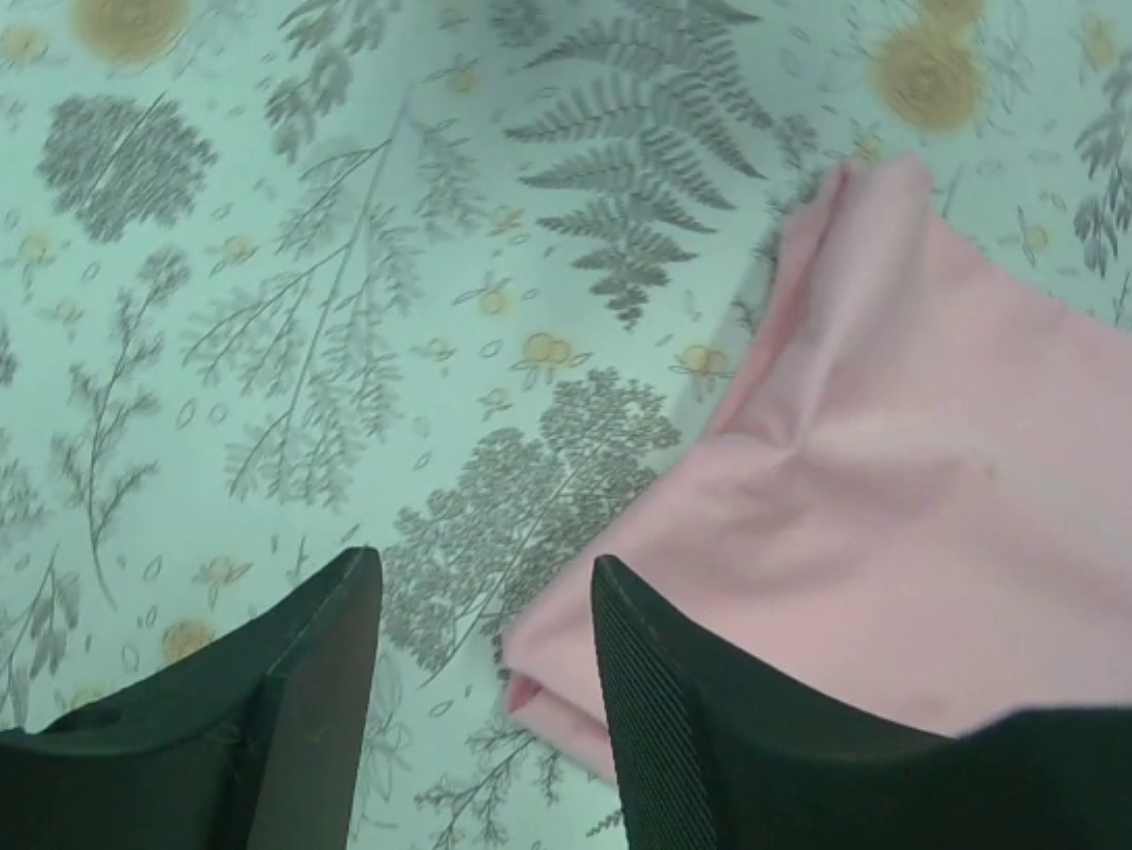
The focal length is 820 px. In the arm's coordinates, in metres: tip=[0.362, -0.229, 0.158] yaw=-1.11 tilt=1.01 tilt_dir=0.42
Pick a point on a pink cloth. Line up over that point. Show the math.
Pink cloth: at (914, 510)
Spot straight below the gripper: (456, 574)
Gap right in the picture ≈ 0.152 m
Gap up in the picture ≈ 0.022 m
Picture right, in the arm's axes = (cos(yaw), sin(yaw)) = (cos(-1.11), sin(-1.11)) = (0.445, -0.896)
Picture up, in the arm's axes = (-sin(yaw), cos(yaw)) = (0.896, 0.445)
Move = gap right * picture right + gap up * picture up = 0.152 * (0.445, -0.896) + 0.022 * (0.896, 0.445) = (0.087, -0.126) m
New position = tip + move = (0.362, -0.229) + (0.087, -0.126) = (0.449, -0.355) m
Length of the move = sqrt(0.087^2 + (-0.126)^2) = 0.153 m
Lined up before the move (within 0.02 m)? 0.153 >= 0.02, so no
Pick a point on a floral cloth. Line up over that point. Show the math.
Floral cloth: at (246, 271)
Spot straight below the gripper: (456, 574)
Gap right in the picture ≈ -0.078 m
Gap up in the picture ≈ 0.110 m
Picture right, in the arm's axes = (cos(yaw), sin(yaw)) = (cos(-1.11), sin(-1.11)) = (0.445, -0.896)
Picture up, in the arm's axes = (-sin(yaw), cos(yaw)) = (0.896, 0.445)
Move = gap right * picture right + gap up * picture up = -0.078 * (0.445, -0.896) + 0.110 * (0.896, 0.445) = (0.064, 0.119) m
New position = tip + move = (0.362, -0.229) + (0.064, 0.119) = (0.426, -0.110) m
Length of the move = sqrt(0.064^2 + 0.119^2) = 0.135 m
Lined up before the move (within 0.02 m)? 0.135 >= 0.02, so no
